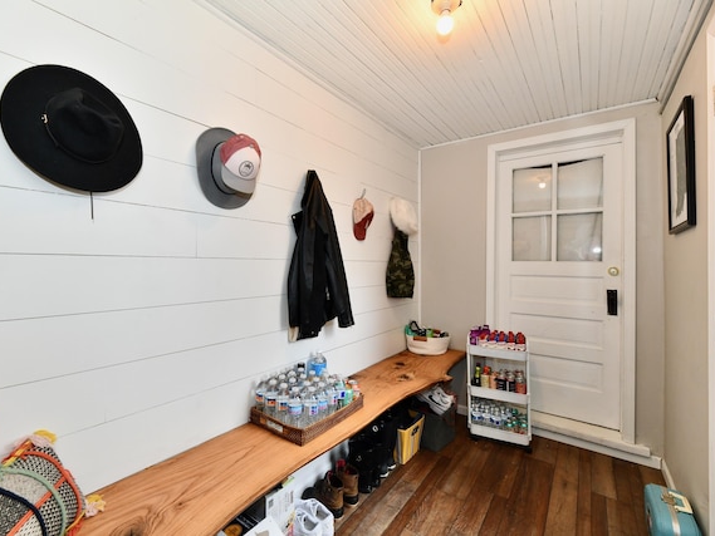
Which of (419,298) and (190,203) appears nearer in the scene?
(190,203)

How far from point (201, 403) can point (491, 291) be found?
2.28m

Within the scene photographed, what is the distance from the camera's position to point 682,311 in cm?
171

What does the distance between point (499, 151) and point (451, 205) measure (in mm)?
558

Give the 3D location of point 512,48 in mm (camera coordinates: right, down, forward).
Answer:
(779, -1114, 1652)

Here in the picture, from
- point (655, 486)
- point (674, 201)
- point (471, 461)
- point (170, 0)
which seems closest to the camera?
point (170, 0)

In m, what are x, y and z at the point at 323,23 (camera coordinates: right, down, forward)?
(-0.16, -1.12, 1.46)

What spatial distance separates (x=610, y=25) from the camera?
1511 millimetres

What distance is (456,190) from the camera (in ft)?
9.34

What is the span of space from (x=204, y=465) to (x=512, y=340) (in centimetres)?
210

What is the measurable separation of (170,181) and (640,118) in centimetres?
289

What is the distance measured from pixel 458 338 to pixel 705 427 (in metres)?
1.59

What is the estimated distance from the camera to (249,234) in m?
1.51

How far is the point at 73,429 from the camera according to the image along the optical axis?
3.18 ft

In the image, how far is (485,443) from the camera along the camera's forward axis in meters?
2.39

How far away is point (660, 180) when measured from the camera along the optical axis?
2174mm

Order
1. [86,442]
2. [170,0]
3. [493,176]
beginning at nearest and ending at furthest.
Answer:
1. [86,442]
2. [170,0]
3. [493,176]

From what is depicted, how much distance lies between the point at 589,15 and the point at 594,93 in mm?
844

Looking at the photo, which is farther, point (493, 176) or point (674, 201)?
point (493, 176)

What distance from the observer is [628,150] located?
2.26 meters

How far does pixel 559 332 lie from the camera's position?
2.54 meters

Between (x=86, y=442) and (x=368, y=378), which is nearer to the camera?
(x=86, y=442)

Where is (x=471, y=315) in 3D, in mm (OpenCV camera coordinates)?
(975, 410, 2785)
